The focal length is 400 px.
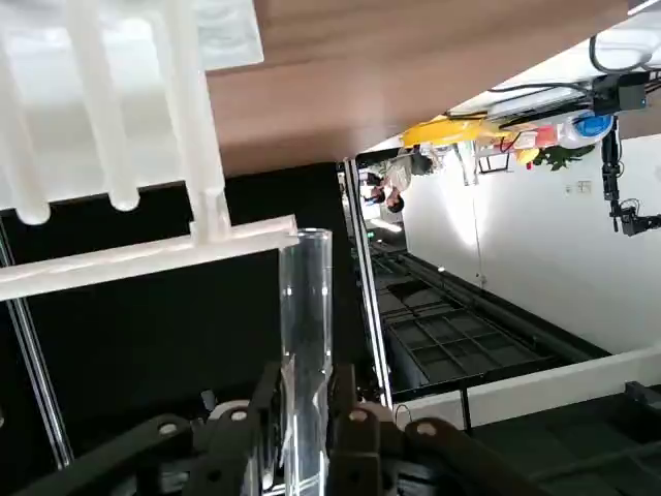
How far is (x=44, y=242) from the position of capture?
1288 millimetres

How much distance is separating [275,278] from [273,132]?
0.943 m

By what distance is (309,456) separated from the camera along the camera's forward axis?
0.475ft

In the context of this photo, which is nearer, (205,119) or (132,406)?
(205,119)

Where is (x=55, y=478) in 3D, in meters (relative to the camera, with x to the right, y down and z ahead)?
(-0.059, 0.048, 0.085)

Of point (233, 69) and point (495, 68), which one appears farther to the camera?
point (495, 68)

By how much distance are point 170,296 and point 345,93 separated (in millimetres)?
1192

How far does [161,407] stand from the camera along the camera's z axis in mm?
1398

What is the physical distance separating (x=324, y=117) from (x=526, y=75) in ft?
0.749

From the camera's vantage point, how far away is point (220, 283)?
139.5 cm

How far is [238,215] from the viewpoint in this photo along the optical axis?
54.50 inches

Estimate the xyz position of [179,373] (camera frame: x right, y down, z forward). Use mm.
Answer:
(-536, 420, 1398)

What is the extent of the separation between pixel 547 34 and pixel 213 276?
126.8cm

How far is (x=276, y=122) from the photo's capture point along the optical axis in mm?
456

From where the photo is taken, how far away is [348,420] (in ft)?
0.351

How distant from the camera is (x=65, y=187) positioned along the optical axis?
0.166 meters

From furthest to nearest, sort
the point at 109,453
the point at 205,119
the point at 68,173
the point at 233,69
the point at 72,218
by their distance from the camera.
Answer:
the point at 72,218, the point at 233,69, the point at 68,173, the point at 205,119, the point at 109,453
